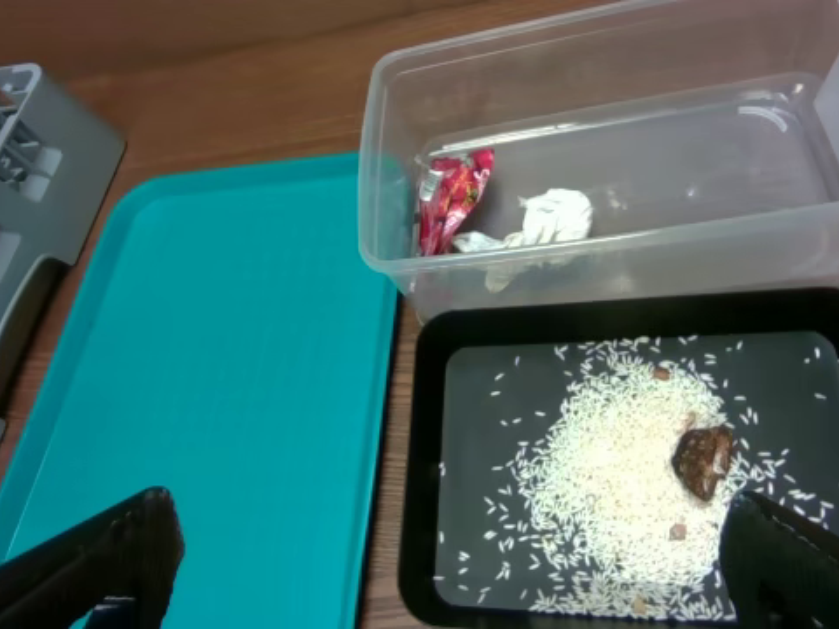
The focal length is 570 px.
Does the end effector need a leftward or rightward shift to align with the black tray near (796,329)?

Right.

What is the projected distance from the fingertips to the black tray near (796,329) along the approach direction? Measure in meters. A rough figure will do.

0.25 m.

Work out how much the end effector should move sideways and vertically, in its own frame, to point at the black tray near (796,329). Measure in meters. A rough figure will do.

Right by 0.22 m, then down by 0.09 m.

